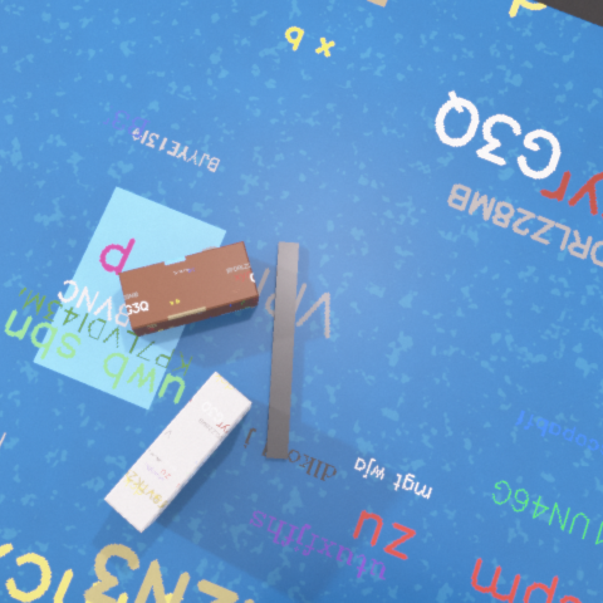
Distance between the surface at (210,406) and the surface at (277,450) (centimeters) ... 5.8
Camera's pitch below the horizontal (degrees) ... 78
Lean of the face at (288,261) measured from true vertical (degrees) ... 90
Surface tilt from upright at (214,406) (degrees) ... 90
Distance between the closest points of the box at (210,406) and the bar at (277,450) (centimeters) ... 0.9
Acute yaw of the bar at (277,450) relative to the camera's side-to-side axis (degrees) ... 87
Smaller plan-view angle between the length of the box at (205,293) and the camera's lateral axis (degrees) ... 16
